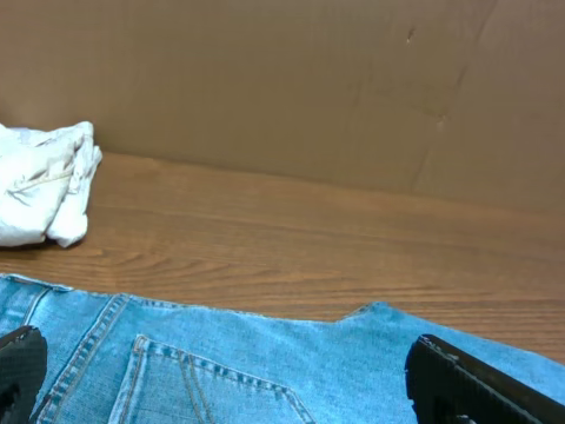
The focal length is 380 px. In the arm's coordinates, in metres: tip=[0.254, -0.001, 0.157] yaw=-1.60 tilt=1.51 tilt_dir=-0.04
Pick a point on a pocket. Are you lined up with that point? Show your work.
Pocket: pixel (179, 389)
Going straight down, the gripper lands: below the picture
Error right in the picture ≈ -0.007 m
Error up in the picture ≈ 0.097 m
Picture right, in the arm's axes = (cos(yaw), sin(yaw)) = (cos(-1.60), sin(-1.60)) = (-0.029, -1.000)
Picture up, in the arm's axes = (-sin(yaw), cos(yaw)) = (1.000, -0.029)
Move = error right * picture right + error up * picture up = -0.007 * (-0.029, -1.000) + 0.097 * (1.000, -0.029) = (0.097, 0.004) m
Target = tip + move = (0.254, -0.001) + (0.097, 0.004) = (0.351, 0.003) m
Length of the move = sqrt(0.097^2 + 0.004^2) = 0.097 m
Lined up (within 0.02 m)? 0.097 >= 0.02, so no
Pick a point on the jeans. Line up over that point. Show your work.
Jeans: pixel (155, 360)
Going straight down, the gripper lands: below the picture
Error right in the picture ≈ -0.026 m
Error up in the picture ≈ 0.117 m
Picture right, in the arm's axes = (cos(yaw), sin(yaw)) = (cos(-1.60), sin(-1.60)) = (-0.029, -1.000)
Picture up, in the arm's axes = (-sin(yaw), cos(yaw)) = (1.000, -0.029)
Move = error right * picture right + error up * picture up = -0.026 * (-0.029, -1.000) + 0.117 * (1.000, -0.029) = (0.118, 0.023) m
Target = tip + move = (0.254, -0.001) + (0.118, 0.023) = (0.372, 0.022) m
Length of the move = sqrt(0.118^2 + 0.023^2) = 0.120 m
Lined up already (within 0.02 m)? 0.120 >= 0.02, so no
